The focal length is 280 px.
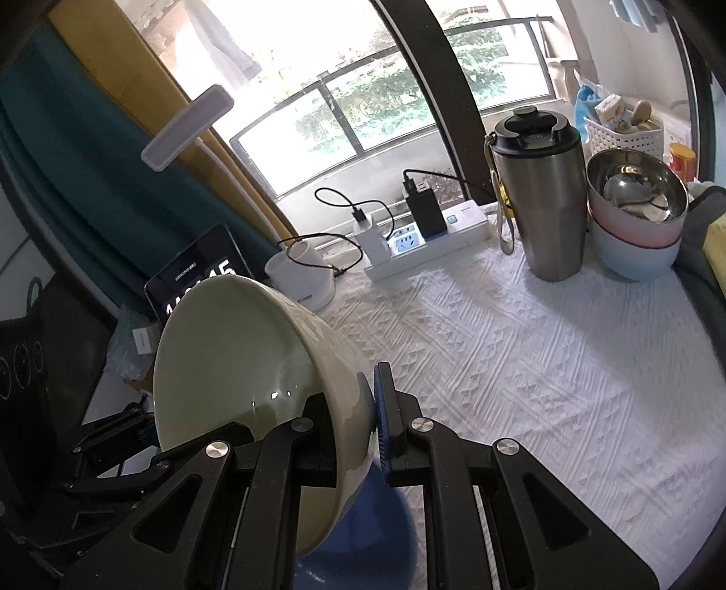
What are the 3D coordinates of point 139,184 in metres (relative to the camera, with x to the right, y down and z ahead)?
(-0.417, -0.214, 0.383)

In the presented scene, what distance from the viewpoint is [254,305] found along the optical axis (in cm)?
12.5

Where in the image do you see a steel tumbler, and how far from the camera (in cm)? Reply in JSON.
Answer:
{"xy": [540, 204], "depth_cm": 19.4}

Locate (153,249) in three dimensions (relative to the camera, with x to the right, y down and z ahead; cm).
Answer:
(-42.8, -9.8, 47.0)

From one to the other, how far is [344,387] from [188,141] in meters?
0.37

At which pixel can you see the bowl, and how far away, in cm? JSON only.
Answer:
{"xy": [236, 345], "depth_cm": 13.7}

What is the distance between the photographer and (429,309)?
1.041ft

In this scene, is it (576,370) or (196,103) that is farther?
(196,103)

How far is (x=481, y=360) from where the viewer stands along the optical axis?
0.795 ft

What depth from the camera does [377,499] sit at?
0.631 feet

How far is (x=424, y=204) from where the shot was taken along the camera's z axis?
13.07 inches

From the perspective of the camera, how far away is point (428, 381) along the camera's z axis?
257 millimetres

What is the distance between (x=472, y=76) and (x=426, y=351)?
1.93 m

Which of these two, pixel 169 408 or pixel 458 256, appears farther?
pixel 458 256

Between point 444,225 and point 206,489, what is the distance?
0.36 meters

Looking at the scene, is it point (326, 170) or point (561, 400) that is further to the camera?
point (326, 170)

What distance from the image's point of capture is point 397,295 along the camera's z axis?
1.177ft

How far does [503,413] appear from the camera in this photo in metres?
0.20

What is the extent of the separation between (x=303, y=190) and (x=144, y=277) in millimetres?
1520
